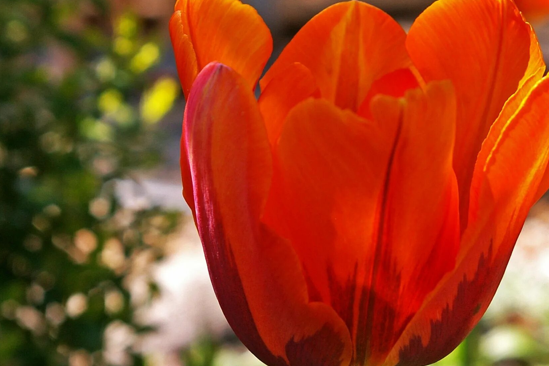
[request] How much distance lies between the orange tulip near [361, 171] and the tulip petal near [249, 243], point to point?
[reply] 2.3 centimeters
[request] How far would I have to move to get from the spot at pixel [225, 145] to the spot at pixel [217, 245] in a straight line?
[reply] 2.0 centimeters
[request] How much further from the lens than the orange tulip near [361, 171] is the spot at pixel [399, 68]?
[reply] 3.7 centimeters
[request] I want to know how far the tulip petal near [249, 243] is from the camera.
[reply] 24.8 centimeters
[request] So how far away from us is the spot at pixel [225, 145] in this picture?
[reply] 24.3 centimeters
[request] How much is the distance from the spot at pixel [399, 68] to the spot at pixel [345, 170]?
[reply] 4.3 centimeters
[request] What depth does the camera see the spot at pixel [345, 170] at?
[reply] 24.6 centimeters
